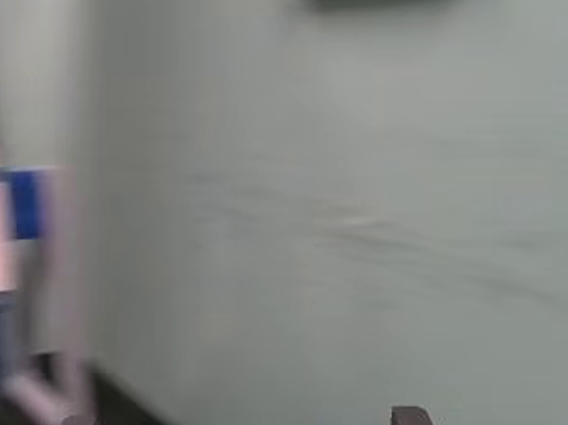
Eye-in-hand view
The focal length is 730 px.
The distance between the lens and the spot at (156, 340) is 53.3 in.
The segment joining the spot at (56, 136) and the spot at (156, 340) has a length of 22.3 in.
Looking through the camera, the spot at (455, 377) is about 33.2 in away.
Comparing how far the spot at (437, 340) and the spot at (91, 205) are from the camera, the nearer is the spot at (437, 340).
